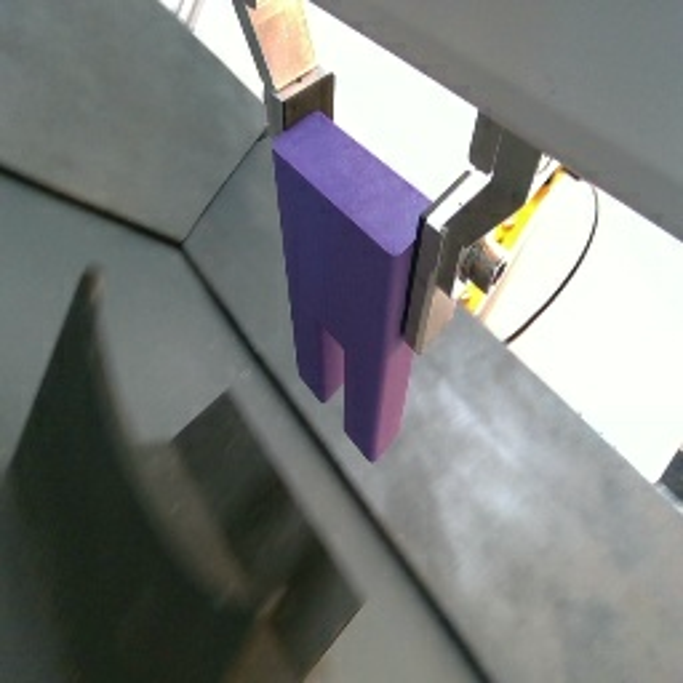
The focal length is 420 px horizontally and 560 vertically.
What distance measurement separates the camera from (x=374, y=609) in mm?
262

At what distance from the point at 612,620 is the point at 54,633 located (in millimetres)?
339

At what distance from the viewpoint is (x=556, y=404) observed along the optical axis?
384mm

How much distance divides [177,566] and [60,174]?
360 millimetres

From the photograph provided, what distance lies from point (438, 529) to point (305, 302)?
0.733 feet

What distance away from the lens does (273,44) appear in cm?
12.2

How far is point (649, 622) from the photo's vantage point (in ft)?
0.967

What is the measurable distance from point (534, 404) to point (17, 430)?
1.254 feet

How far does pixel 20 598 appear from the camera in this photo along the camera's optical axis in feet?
0.472

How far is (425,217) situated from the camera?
0.103 m

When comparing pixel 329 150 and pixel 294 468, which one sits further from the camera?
pixel 294 468

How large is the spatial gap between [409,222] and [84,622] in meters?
0.143

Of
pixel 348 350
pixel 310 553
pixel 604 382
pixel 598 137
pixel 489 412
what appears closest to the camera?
pixel 598 137

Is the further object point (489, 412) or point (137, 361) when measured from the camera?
point (489, 412)

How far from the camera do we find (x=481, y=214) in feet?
0.328

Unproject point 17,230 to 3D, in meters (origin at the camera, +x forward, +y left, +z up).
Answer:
(0.298, 0.228, 0.061)

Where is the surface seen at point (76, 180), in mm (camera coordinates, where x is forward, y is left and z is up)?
(382, 237, 114)

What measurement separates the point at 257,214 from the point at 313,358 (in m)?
0.365

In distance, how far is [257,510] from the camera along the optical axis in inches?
8.56

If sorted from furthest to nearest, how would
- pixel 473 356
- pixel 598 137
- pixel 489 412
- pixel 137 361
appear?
pixel 473 356, pixel 489 412, pixel 137 361, pixel 598 137

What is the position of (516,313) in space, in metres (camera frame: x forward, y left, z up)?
(0.514, -0.226, 0.029)

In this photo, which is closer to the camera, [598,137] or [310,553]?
[598,137]

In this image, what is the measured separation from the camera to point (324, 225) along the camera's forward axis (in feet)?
0.410
